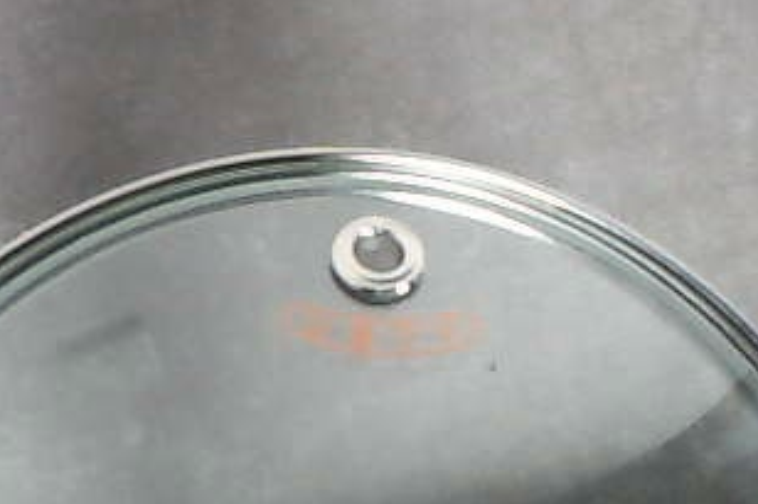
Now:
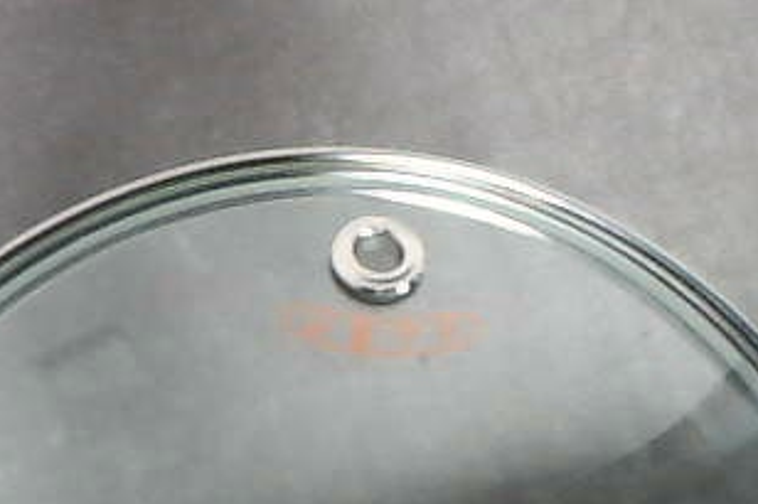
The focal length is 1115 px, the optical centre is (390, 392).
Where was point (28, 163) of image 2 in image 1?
[107, 165]
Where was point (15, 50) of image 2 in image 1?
[96, 53]
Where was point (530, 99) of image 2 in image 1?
[602, 108]
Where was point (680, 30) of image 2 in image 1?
[752, 41]
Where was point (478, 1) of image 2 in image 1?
[552, 9]
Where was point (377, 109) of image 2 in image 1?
[451, 116]
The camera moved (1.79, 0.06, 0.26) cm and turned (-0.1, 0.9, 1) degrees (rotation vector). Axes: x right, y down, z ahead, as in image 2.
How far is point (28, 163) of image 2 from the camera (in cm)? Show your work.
In image 1: (107, 165)
Lens distortion: small
With the camera's turn undone = (107, 165) rotated by (0.1, -0.9, -1) degrees = (84, 167)
Parallax in x = 84 - 28 = 56 px
Pixels from centre = 84 - 390 = -306 px
Depth = (focal length · move right - pixels from centre · move ahead) / parallax = (1115 · 1.79 - (-306) · 0.26) / 56 = (1995.85 - (-79.56)) / 56 = 2075.41 / 56 = 37.1 cm
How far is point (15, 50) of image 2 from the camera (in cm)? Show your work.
In image 1: (96, 53)
Lens distortion: small
With the camera's turn undone = (96, 53) rotated by (0.1, -0.9, -1) degrees = (71, 55)
Parallax in x = 71 - 15 = 56 px
Pixels from centre = 71 - 390 = -319 px
Depth = (focal length · move right - pixels from centre · move ahead) / parallax = (1115 · 1.79 - (-319) · 0.26) / 56 = (1995.85 - (-82.94)) / 56 = 2078.79 / 56 = 37.1 cm
